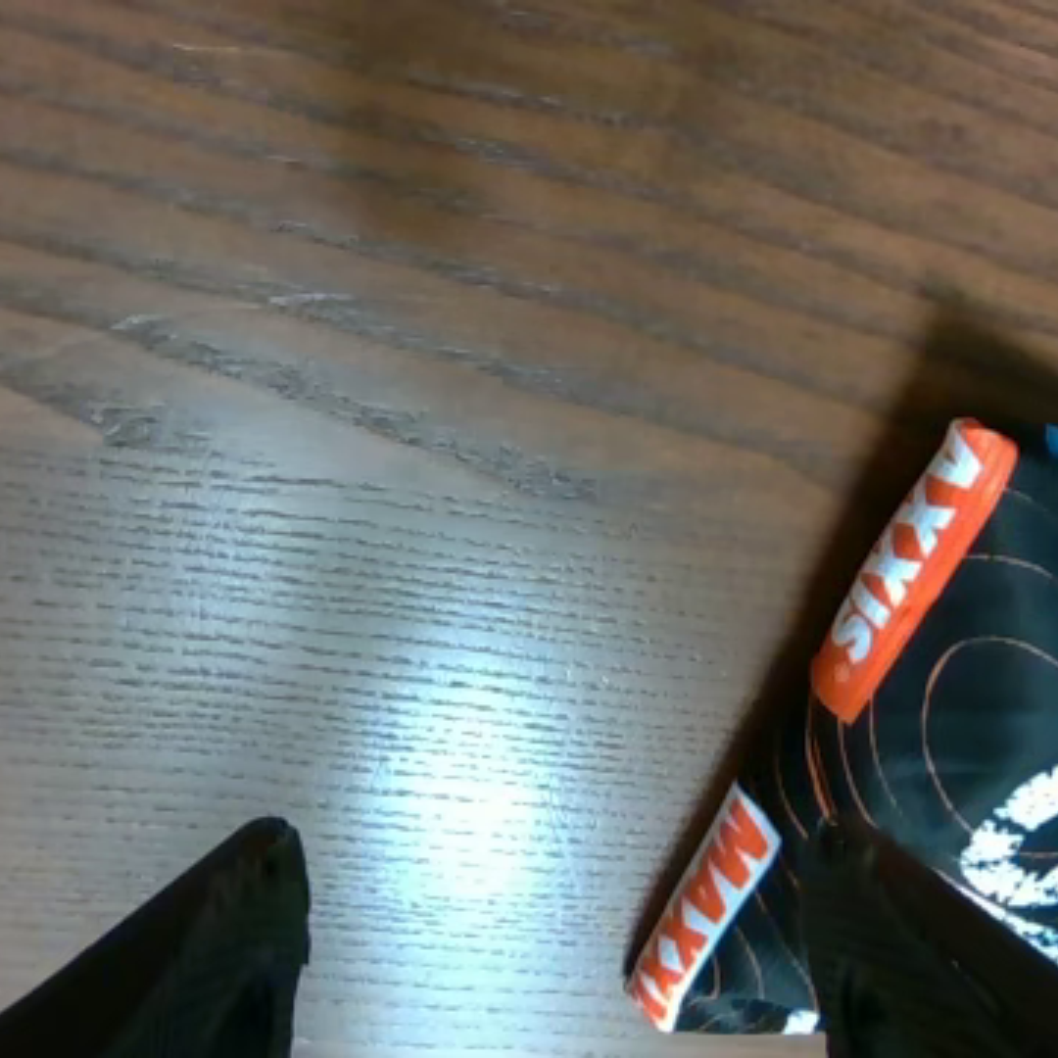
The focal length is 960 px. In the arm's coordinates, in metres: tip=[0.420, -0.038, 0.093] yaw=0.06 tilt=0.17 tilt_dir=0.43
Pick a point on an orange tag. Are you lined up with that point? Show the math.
Orange tag: at (924, 542)
Spot straight below the gripper: (473, 503)
Gap right in the picture ≈ 0.080 m
Gap up in the picture ≈ -0.001 m
Picture right, in the arm's axes = (cos(yaw), sin(yaw)) = (cos(0.06), sin(0.06)) = (0.998, 0.060)
Picture up, in the arm's axes = (-sin(yaw), cos(yaw)) = (-0.060, 0.998)
Move = gap right · picture right + gap up · picture up = 0.080 · (0.998, 0.060) + (-0.001) · (-0.060, 0.998) = (0.080, 0.004) m
Goal = tip + move = (0.420, -0.038) + (0.080, 0.004) = (0.500, -0.034) m
Length of the move = √(0.080² + 0.004²) = 0.080 m
Lined up (within 0.02 m)? 0.080 ≥ 0.02, so no
